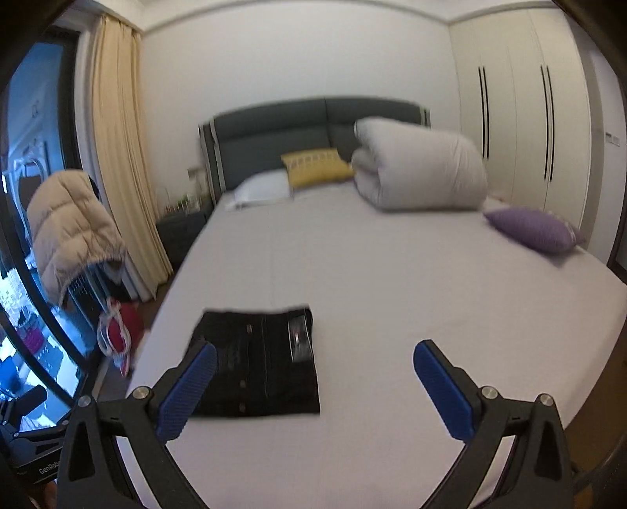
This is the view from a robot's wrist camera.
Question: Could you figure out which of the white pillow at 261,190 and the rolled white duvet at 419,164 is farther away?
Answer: the white pillow

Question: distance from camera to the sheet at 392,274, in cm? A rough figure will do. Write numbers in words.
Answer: sixty-one centimetres

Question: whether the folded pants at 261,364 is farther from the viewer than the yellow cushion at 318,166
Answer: no

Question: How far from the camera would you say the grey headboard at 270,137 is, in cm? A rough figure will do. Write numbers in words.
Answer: one hundred fifty-one centimetres

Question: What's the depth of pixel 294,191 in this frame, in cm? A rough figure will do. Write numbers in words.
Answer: one hundred thirty-four centimetres

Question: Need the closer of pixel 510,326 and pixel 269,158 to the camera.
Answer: pixel 510,326

